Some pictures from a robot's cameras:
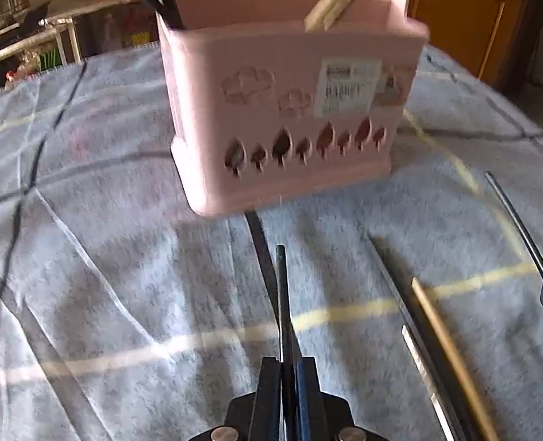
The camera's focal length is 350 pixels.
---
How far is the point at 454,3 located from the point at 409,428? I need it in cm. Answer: 166.5
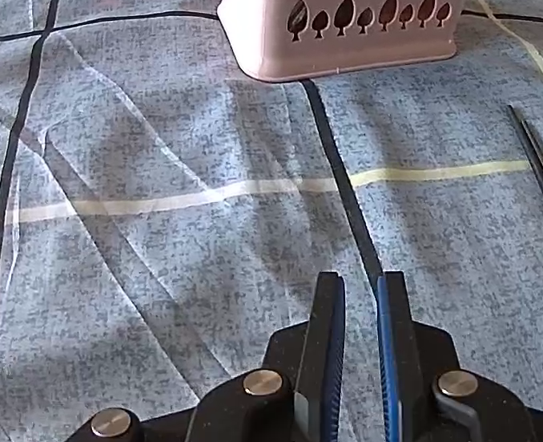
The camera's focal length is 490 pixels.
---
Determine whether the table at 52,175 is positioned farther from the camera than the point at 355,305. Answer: Yes.
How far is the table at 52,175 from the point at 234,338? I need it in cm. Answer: 11.7
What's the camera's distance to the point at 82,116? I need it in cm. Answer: 24.2
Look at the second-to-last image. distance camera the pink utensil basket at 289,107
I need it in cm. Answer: 17.9
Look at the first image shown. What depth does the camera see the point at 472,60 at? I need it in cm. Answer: 139.8
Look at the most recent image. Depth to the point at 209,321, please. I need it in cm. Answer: 18.2
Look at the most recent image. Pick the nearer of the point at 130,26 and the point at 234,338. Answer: point at 234,338
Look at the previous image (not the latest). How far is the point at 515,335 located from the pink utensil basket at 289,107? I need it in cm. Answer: 17.7
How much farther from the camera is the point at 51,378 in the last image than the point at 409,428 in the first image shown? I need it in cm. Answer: 4.2
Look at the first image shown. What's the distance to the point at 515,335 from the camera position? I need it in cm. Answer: 15.1
